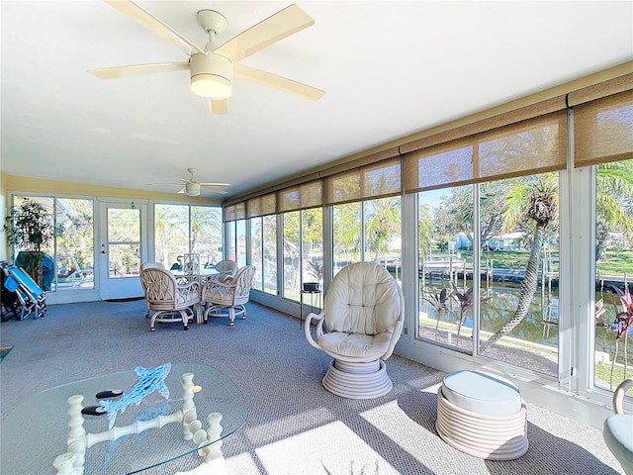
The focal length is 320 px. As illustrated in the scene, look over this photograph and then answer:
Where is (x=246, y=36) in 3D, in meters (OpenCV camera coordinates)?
(-0.32, -0.91, 1.45)

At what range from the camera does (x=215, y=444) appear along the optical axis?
5.54 ft

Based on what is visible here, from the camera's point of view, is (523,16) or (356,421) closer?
(523,16)

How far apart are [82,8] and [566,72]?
2.94 m

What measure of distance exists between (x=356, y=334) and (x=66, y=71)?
3118 mm

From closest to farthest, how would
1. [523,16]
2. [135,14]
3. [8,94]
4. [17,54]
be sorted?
1. [135,14]
2. [523,16]
3. [17,54]
4. [8,94]

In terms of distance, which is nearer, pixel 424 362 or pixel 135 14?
pixel 135 14

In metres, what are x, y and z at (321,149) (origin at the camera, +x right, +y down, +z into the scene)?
(0.07, -1.13, 4.11)

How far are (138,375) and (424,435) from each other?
6.31 feet

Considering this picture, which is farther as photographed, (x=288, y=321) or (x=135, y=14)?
(x=288, y=321)

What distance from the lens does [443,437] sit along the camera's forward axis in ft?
7.02

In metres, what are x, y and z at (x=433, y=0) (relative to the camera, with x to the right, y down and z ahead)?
(0.56, -1.13, 1.52)

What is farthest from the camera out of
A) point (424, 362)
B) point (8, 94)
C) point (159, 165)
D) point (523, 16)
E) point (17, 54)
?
point (159, 165)

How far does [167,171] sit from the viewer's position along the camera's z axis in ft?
17.8

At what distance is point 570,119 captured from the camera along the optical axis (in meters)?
2.37

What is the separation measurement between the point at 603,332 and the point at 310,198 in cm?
384

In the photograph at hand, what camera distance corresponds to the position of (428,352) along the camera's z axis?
3.38 metres

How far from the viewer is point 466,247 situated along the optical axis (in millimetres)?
3164

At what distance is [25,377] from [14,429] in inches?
68.0

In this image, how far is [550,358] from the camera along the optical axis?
2.57 metres

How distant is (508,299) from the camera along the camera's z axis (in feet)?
9.43

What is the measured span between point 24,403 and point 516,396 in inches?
125

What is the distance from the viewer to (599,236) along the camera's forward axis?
234 cm
